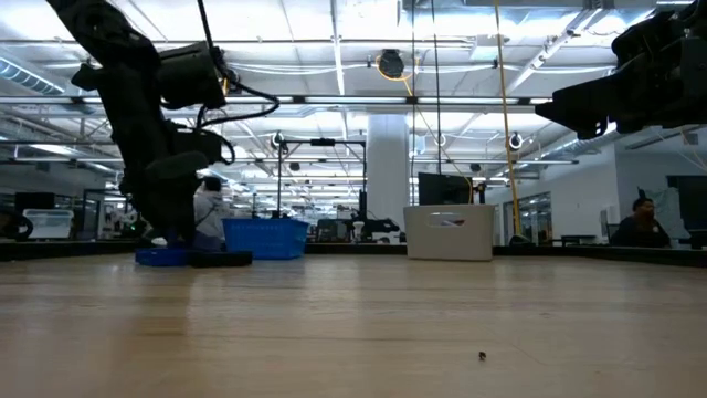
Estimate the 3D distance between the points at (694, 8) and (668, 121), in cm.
13.0
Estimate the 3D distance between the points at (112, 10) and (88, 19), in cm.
2.6
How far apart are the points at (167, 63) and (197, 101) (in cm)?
4.9
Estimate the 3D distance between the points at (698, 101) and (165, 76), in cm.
51.3
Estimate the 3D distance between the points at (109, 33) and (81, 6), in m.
0.046
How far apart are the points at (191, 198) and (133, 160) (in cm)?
7.7
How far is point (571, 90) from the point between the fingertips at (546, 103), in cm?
3.3
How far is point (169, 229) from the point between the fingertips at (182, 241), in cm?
3.8
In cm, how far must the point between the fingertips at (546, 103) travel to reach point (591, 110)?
4.8
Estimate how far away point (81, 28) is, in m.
0.382
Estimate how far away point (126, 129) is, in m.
0.394
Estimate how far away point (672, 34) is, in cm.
35.2
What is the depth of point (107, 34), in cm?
38.6
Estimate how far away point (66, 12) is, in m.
0.387
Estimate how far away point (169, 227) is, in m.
0.468
